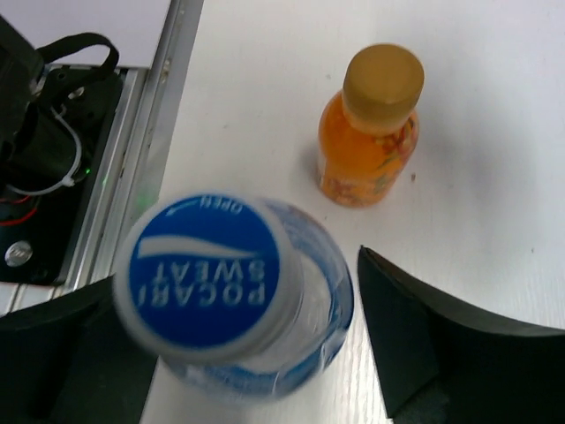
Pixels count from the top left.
<question>How far does the camera sit from the squat orange bottle?
A. 3.7 inches
B. 7.3 inches</question>
<answer>B</answer>
<question>lateral delta fingertips to the squat orange bottle
A. right by 2.0 inches
B. left by 2.0 inches</question>
<answer>A</answer>
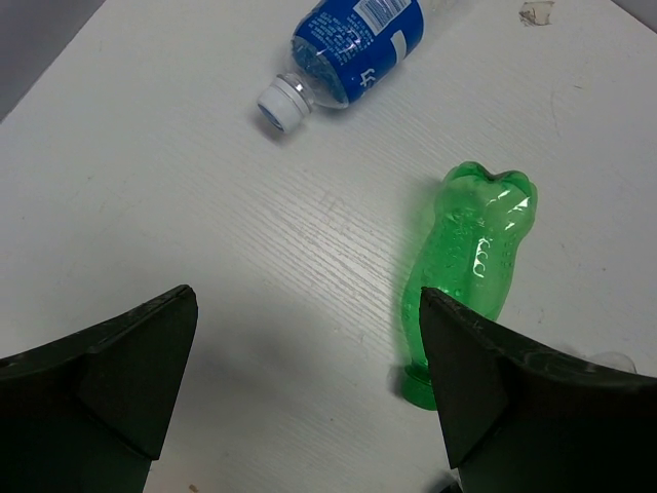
<question>How far does the camera sit from the green bottle located at (485, 210)?
A. 9.4 inches
B. 4.9 inches</question>
<answer>A</answer>
<question>lateral delta fingertips to the blue-labelled bottle located at (350, 41)
A. left by 0.9 inches
B. right by 0.9 inches</question>
<answer>B</answer>
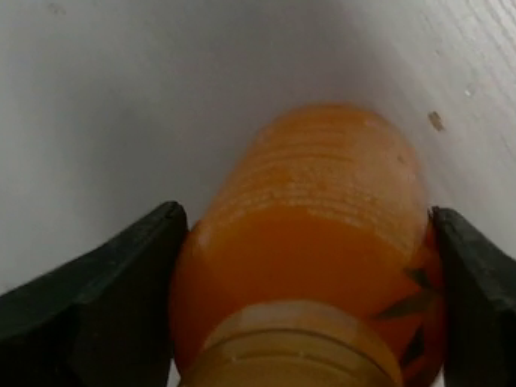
<question>How far does the camera sit from the squat orange bottle located at (318, 219)?
A. 8.9 inches
B. 4.5 inches</question>
<answer>B</answer>
<question>lateral delta fingertips to the squat orange bottle located at (318, 219)</question>
<answer>right by 0.1 inches</answer>
